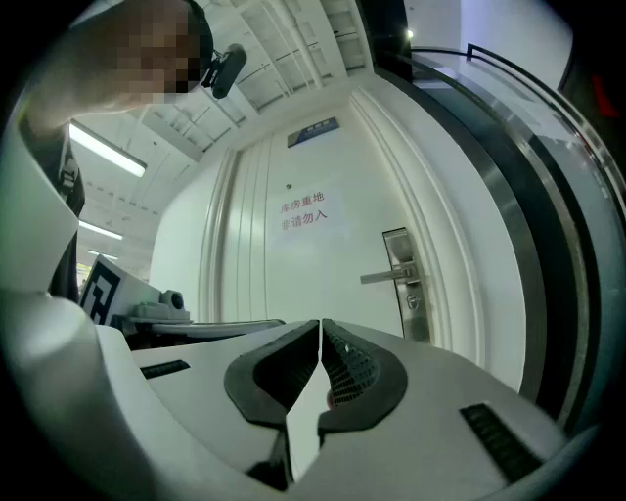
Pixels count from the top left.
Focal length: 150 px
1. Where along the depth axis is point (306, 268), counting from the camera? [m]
Around 0.470 m.
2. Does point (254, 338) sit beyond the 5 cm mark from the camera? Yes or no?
Yes.
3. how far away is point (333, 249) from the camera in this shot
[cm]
Around 45.7 cm.
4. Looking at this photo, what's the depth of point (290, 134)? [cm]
Around 71.2 cm.
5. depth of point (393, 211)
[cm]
Around 41.7 cm.
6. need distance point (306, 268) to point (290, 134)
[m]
Around 0.764 m.
